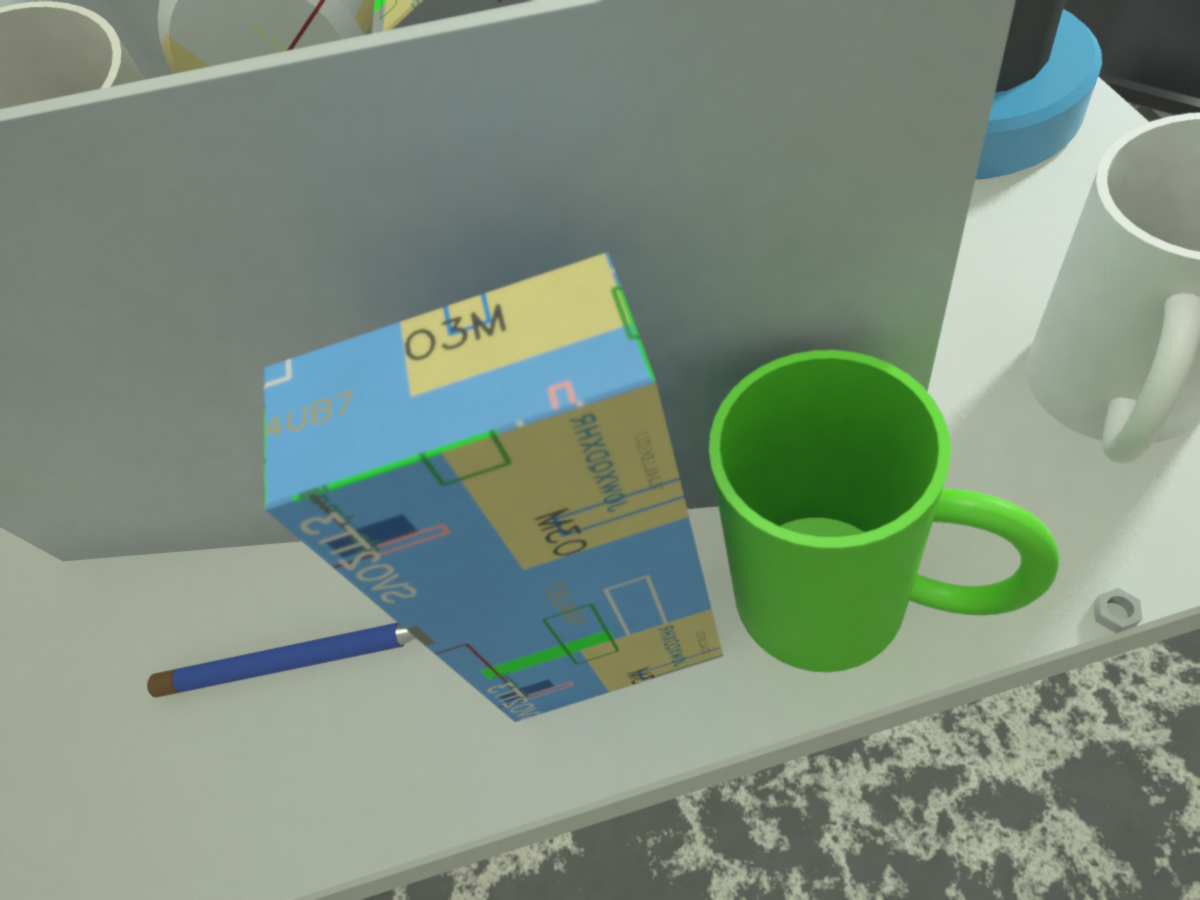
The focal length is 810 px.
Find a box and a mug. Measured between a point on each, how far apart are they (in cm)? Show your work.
Box: pixel (500, 489), depth ≈ 18.1 cm
Mug: pixel (1129, 298), depth ≈ 26.8 cm
Difference in the image plane ≈ 20.6 cm
Depth difference = 26.8 - 18.1 = 8.7 cm
Distance = sqrt(difference in the image plane^2 + depth difference^2) = sqrt(20.6^2 + 8.7^2) = 22.4 cm
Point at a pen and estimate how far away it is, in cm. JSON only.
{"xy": [278, 659], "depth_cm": 33.8}
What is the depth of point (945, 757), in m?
1.095
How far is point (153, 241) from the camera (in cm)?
22.1
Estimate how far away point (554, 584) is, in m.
0.226
